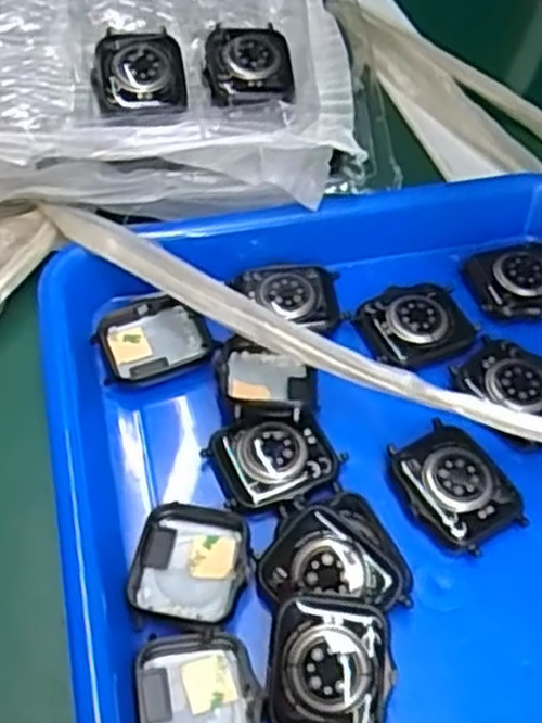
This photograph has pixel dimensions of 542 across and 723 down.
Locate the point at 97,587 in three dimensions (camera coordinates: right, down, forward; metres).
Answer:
(-0.061, 0.078, 0.297)

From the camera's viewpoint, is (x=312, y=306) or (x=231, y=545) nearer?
(x=231, y=545)

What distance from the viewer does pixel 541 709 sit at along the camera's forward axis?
0.946 feet

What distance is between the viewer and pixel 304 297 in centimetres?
35.9

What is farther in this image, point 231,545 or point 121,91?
point 121,91

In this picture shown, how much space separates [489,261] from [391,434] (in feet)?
0.326

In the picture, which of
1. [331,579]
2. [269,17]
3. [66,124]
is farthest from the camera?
[269,17]

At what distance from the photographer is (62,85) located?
352mm

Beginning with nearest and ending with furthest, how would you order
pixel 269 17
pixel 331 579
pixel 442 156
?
pixel 331 579, pixel 269 17, pixel 442 156

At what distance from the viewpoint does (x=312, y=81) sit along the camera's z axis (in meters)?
0.360

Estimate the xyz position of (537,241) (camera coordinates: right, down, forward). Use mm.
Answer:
(120, -55, 390)

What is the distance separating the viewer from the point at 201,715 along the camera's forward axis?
27.8 centimetres

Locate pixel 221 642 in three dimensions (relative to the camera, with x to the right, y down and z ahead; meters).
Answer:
(-0.017, 0.092, 0.286)

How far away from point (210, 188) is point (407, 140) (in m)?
0.136

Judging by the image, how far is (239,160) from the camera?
0.352m

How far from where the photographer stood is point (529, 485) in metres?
0.333

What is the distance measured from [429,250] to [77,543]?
201 mm

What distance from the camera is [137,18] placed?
0.374m

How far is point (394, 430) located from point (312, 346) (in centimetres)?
4.8

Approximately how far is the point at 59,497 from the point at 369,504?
0.383 feet

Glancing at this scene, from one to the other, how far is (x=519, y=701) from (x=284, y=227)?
0.204m

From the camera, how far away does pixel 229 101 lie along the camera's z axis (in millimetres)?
351
